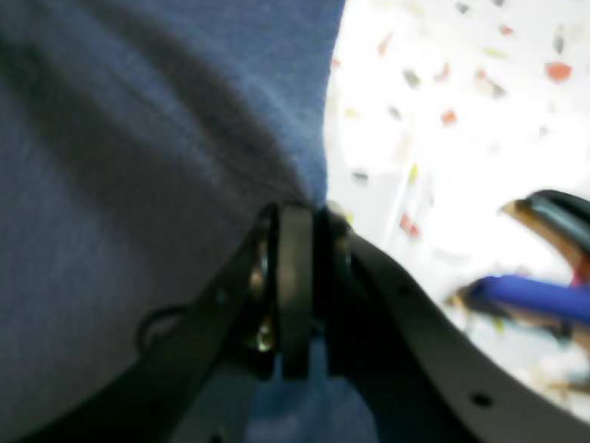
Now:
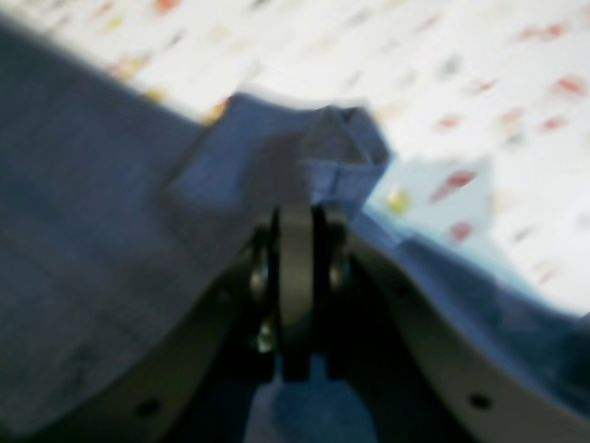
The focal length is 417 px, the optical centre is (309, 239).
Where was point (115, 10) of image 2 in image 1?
out of view
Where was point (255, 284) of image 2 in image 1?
on the gripper
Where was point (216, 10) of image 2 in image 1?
out of view
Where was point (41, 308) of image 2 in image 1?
out of view
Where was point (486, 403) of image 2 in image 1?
on the gripper
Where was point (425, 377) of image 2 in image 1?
on the gripper
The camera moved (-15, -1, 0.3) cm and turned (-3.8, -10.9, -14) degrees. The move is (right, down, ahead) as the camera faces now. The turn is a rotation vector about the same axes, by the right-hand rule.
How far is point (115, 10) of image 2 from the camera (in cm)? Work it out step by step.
In image 1: out of view, so can't triangulate
Estimated depth ≈ 19.8 cm
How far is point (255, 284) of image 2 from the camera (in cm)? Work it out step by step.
In image 1: it moves with the camera, so can't triangulate
Estimated depth ≈ 8.6 cm
